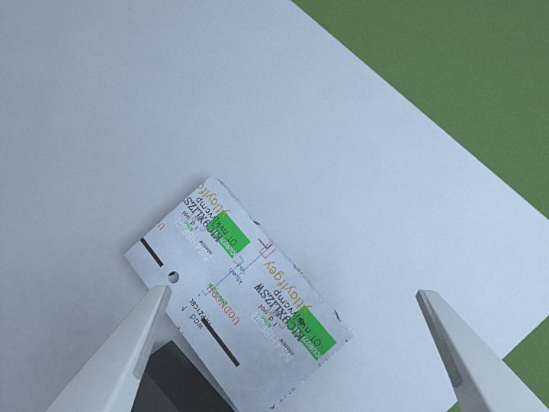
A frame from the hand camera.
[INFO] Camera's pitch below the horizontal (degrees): 80
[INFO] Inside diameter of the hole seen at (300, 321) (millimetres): 5
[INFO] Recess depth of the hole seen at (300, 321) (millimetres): 4
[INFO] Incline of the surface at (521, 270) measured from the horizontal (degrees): 0
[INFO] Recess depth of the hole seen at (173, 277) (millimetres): 9
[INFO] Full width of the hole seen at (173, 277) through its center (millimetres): 9
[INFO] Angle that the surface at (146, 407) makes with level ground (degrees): 0
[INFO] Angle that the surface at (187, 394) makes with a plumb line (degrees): 0
